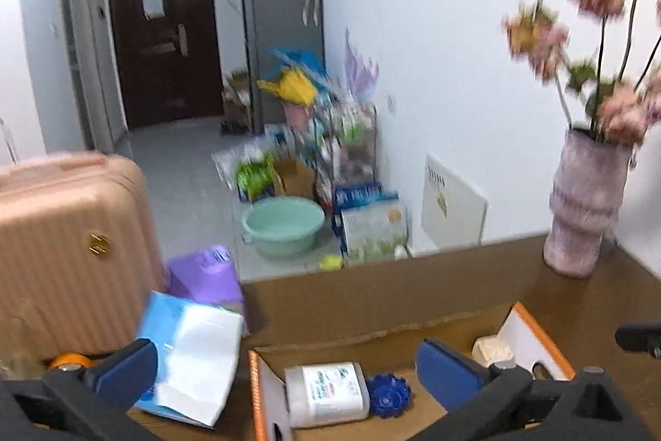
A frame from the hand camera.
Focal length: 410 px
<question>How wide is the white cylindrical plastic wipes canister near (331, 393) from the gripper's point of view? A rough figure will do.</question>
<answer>8 cm</answer>
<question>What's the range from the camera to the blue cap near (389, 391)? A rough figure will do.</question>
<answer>42 cm</answer>
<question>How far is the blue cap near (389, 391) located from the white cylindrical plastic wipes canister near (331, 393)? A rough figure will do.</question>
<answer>7 cm</answer>
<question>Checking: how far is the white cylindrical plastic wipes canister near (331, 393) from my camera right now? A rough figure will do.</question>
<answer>40 cm</answer>
